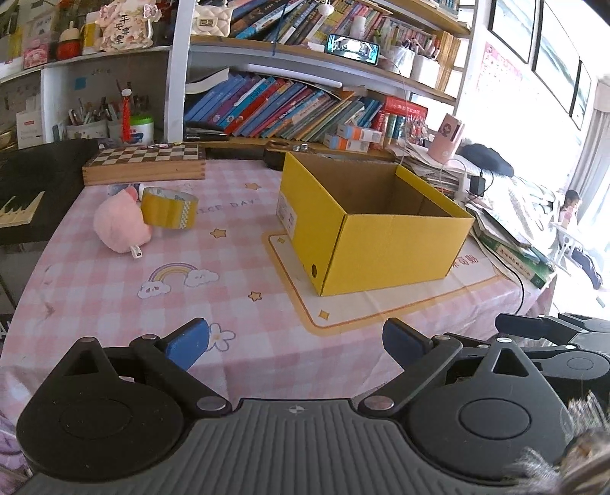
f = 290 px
Question: Say the depth of pixel 131,76. A rough figure will do. Write numbers in words.
Answer: Six hundred eighty millimetres

Question: Give me the range from the camera to pixel 431,399. A rough figure will do. Write numbers in words.
Answer: Fifty-seven millimetres

Question: Find the distance between pixel 244,82 and pixel 107,191. A rough figure will do. Write numbers in words.
Answer: Four hundred sixty-three millimetres

Question: Looking at this photo, what's the depth of pixel 244,82? A rough figure will do. Write numbers in words.
Answer: Six hundred seventy-five millimetres

Question: Can you tell how far pixel 234,299 is from the camera? A rough figure will do. Write numbers in words.
Answer: Three hundred twenty-one millimetres

Question: How much deeper does pixel 107,191 sit in the image than pixel 335,335? A rough figure will do. Write numbers in words.
Answer: One hundred seventy-five millimetres

Question: Distance from pixel 131,76 to pixel 431,399? A rough figure will do. Write numbers in words.
Answer: One thousand forty millimetres

